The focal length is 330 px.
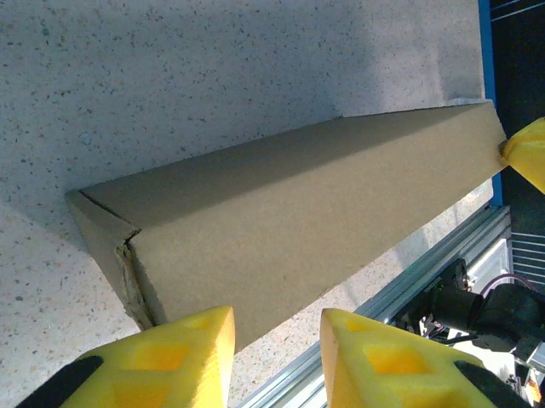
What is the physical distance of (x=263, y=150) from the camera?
24.0 cm

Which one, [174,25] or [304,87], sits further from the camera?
[304,87]

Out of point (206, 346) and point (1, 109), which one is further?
point (1, 109)

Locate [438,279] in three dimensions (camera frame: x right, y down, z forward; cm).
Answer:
(27.2, 12.4, 53.9)

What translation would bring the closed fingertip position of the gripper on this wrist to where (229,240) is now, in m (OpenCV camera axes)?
(-0.017, -0.020, 0.032)

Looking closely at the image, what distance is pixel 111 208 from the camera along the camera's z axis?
6.11 inches

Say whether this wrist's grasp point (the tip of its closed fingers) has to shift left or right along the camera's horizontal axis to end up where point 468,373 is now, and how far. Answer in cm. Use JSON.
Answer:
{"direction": "right", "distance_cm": 3.3}

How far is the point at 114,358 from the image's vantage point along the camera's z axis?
63 mm

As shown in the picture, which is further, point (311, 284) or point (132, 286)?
point (311, 284)

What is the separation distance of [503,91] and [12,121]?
75.8 cm

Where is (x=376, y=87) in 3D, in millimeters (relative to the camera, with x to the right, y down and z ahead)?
(132, -147, 417)

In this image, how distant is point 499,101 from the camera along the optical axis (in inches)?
25.16

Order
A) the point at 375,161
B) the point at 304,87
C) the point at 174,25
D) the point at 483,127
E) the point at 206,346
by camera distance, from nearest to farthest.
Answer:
the point at 206,346 < the point at 375,161 < the point at 483,127 < the point at 174,25 < the point at 304,87

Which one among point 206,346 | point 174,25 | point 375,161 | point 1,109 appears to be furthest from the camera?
point 174,25

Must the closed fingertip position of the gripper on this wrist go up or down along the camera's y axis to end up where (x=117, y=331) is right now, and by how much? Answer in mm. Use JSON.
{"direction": "down", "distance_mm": 67}

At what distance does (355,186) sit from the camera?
6.37 inches

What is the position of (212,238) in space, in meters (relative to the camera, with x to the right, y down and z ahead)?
(-0.022, 0.013, 0.122)

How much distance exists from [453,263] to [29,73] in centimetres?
61.6

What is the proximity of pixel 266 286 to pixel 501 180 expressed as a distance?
73.7 cm

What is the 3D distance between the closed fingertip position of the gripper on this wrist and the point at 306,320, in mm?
303

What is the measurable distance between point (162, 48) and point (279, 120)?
126 millimetres

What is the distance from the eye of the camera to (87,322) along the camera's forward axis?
0.802 ft

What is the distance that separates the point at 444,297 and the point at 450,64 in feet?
1.203

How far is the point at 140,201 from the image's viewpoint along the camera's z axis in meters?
0.159

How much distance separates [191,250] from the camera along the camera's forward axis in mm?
117

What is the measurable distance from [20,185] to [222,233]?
0.175 m

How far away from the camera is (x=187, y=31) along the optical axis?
27.2cm
